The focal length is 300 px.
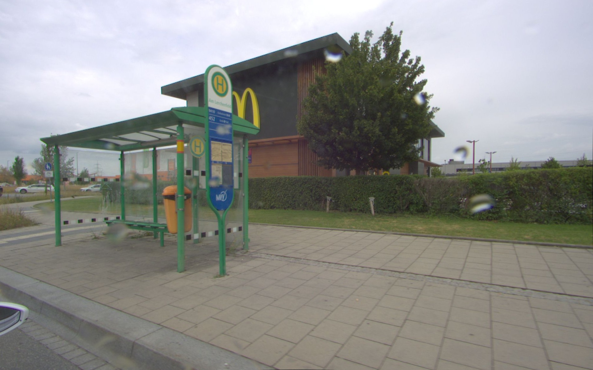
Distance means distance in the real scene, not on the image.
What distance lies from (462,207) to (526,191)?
1.90 meters

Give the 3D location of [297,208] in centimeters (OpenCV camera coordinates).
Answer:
(2, 73, 1279)

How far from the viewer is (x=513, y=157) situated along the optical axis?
48.0 meters

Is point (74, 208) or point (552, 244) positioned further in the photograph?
point (74, 208)

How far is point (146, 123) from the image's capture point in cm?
494

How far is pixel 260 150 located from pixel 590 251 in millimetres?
18545

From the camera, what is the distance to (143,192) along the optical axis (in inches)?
760

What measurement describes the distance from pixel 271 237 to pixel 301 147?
13.1 meters

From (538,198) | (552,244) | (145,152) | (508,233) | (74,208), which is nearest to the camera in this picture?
(552,244)

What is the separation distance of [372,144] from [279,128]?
11.5 metres

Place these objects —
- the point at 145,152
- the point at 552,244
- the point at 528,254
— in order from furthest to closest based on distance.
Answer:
the point at 145,152 > the point at 552,244 > the point at 528,254

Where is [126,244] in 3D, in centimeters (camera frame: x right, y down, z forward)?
(-385, 117, 684)

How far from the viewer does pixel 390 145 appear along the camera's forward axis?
10.2m

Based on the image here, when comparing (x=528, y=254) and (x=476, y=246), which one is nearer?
(x=528, y=254)

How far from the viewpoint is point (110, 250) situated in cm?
635

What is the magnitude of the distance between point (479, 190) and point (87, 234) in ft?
37.5

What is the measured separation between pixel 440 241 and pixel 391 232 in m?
1.15

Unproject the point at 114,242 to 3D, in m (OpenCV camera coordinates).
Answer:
(-4.29, 1.18, 7.13)

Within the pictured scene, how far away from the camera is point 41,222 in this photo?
37.0 ft

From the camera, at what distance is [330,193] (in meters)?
12.0

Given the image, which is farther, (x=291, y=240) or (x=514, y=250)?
(x=291, y=240)

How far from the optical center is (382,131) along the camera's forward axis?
10.4 meters

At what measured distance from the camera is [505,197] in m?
8.86
